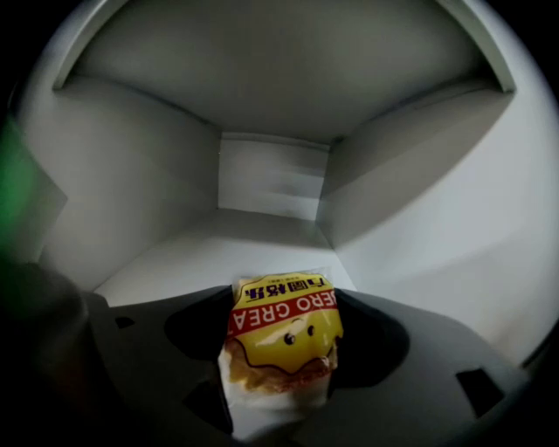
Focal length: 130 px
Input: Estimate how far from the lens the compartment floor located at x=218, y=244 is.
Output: About 20.3 centimetres.
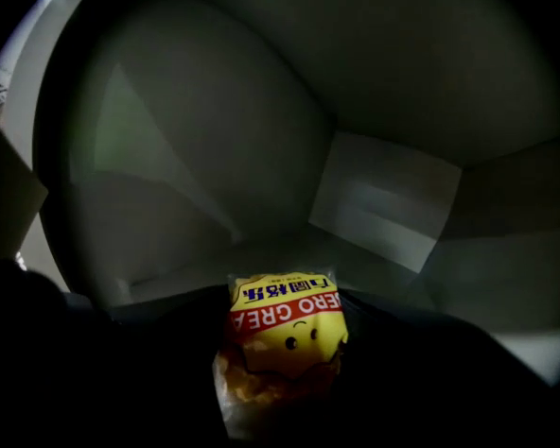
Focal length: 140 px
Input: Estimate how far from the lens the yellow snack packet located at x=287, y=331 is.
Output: About 6.6 centimetres.
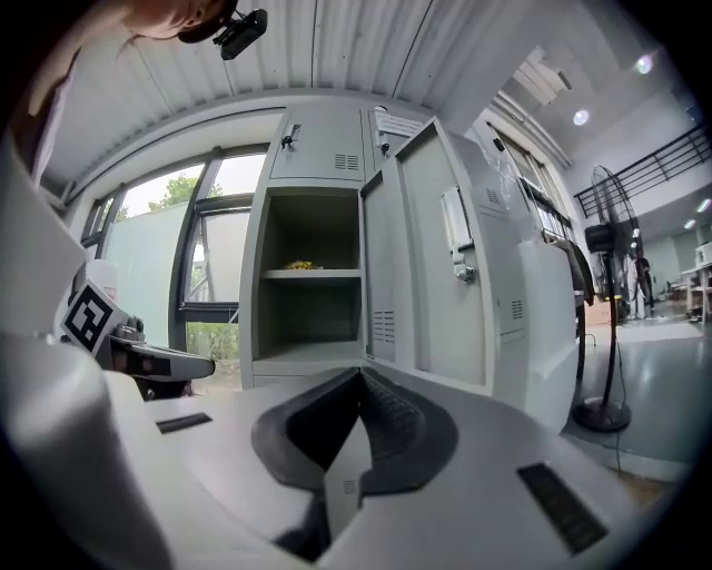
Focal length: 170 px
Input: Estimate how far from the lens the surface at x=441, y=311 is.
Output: About 21.7 centimetres.
